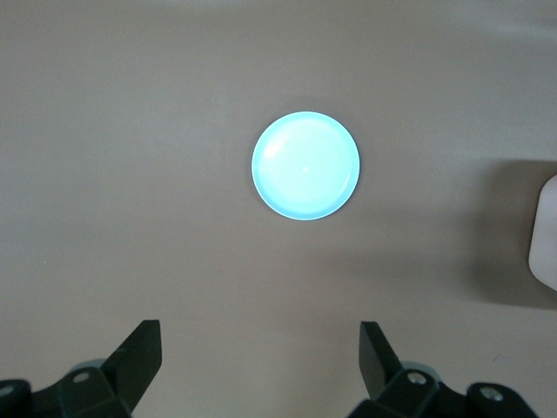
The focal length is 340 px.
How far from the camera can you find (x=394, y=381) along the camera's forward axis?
105 millimetres

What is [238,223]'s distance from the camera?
0.621 metres

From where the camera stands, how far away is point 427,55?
1.842 ft

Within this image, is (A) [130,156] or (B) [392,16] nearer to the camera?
(B) [392,16]

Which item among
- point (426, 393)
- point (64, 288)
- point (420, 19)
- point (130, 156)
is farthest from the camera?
point (64, 288)

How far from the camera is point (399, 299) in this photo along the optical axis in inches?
24.26

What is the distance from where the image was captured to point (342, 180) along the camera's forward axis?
59.1 centimetres

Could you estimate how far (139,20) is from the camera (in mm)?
590

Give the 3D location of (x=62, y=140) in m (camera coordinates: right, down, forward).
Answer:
(-0.411, -0.135, 0.628)

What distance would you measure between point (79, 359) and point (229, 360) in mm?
311

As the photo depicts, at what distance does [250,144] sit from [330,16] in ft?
0.829

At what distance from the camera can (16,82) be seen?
2.036ft

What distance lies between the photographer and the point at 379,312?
2.041 ft

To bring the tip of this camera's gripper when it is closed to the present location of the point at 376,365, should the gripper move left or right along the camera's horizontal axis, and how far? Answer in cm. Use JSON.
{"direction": "right", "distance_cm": 4.5}

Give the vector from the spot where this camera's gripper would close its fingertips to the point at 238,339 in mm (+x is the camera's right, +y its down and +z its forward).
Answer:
(-73, 182, 486)

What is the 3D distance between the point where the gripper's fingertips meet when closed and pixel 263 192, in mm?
444

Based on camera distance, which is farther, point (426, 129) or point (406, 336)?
point (406, 336)

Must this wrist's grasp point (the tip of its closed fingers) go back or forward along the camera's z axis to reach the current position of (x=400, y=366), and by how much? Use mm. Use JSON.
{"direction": "back", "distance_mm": 45}

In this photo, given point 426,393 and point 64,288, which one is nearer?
point 426,393

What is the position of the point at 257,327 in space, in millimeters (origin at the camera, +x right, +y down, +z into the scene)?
(-46, 220, 644)

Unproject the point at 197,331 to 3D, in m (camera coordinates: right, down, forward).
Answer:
(-0.162, 0.231, 0.654)

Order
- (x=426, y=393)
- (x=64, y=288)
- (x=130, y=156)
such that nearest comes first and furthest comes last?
(x=426, y=393), (x=130, y=156), (x=64, y=288)

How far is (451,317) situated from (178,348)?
0.521m

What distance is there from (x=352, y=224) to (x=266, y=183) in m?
0.169

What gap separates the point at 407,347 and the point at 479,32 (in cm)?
56.0

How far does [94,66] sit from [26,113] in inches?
6.34

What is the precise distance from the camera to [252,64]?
0.585 meters
